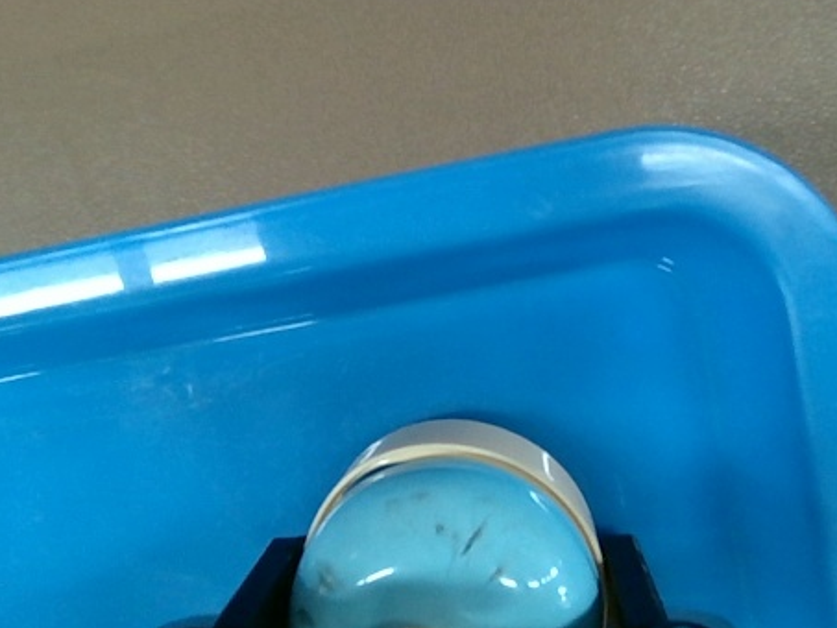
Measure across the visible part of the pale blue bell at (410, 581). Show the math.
Actual size ~ 5.5 cm
Edge pixels: (294, 581), (603, 581)
Apparent size = 603 - 294 = 309 px
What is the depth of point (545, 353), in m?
0.150
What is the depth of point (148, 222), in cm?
15.8
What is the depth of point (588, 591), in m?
0.123
